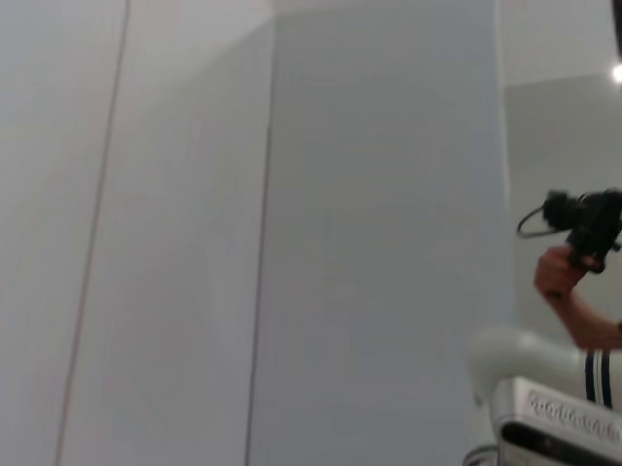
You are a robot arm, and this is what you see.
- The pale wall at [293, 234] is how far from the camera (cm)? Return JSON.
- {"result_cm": 100.0}
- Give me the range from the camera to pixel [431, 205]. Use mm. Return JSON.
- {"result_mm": 949}
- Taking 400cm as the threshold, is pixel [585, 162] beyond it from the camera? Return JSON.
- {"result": false}
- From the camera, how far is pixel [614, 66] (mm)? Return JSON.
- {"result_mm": 2284}
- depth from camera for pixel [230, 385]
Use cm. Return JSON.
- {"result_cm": 86.9}
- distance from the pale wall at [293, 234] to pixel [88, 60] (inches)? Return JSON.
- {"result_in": 18.1}
